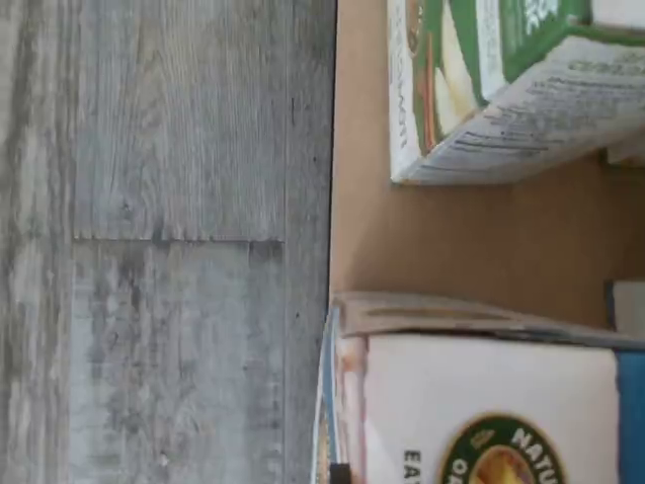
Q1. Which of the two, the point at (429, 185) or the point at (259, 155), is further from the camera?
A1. The point at (259, 155)

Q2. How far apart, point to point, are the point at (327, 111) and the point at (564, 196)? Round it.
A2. 16 centimeters

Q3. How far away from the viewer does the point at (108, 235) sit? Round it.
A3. 39 centimeters

